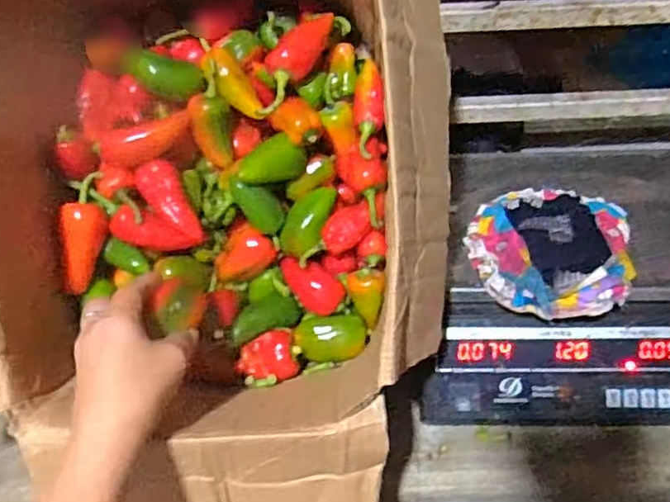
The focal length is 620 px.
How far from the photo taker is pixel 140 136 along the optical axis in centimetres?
54.4

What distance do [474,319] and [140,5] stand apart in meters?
0.428

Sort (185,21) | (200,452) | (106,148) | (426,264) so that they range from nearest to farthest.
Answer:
(200,452) < (426,264) < (106,148) < (185,21)

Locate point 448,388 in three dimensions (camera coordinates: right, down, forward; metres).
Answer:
(0.109, 0.131, 0.598)

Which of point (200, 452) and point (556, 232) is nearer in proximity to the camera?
point (200, 452)

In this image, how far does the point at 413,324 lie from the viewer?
468mm

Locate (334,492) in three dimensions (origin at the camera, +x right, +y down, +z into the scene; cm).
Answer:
(0.1, 17.5, 46.3)

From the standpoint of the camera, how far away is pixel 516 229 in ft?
2.014

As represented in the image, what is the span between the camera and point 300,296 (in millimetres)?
586

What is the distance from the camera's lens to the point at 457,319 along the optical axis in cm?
59.1

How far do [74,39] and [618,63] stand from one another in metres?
0.628

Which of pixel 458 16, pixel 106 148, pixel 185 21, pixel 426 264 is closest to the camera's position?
pixel 426 264

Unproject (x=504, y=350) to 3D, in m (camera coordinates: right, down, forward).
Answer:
(0.162, 0.094, 0.589)

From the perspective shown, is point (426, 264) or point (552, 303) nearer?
point (426, 264)

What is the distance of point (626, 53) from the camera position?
0.751 meters

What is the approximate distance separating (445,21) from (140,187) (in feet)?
1.260

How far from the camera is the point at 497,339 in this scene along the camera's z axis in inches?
23.24

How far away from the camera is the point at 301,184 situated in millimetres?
582

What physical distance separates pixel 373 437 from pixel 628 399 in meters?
0.289

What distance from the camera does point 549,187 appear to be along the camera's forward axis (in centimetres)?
67.5

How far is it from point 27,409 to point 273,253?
0.762 feet

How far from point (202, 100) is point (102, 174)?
10.9 cm

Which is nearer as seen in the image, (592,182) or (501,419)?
(501,419)
